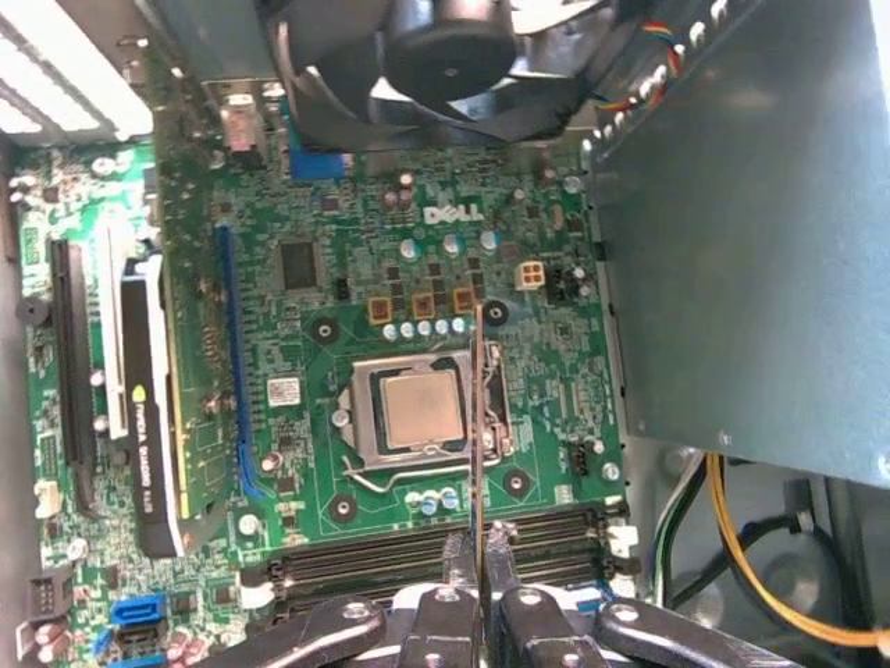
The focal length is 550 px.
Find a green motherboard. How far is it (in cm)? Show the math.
Location: (316, 299)
Edges: (31, 398), (605, 336)
Size in pixels = √((605 - 31)² + (398 - 336)²) = 577 px
True size ≈ 24.4 cm
Distance from the camera = focal length · true size / size in pixels = 550 · 24.4 / 577 = 23.3 cm
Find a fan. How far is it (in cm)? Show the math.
Location: (381, 75)
Edges: (282, 75), (601, 75)
Size in pixels = 601 - 282 = 319 px
True size ≈ 9.3 cm
Distance from the camera = focal length · true size / size in pixels = 550 · 9.3 / 319 = 16.0 cm
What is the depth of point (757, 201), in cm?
15.8
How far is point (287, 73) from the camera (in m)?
0.14
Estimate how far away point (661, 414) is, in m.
0.23
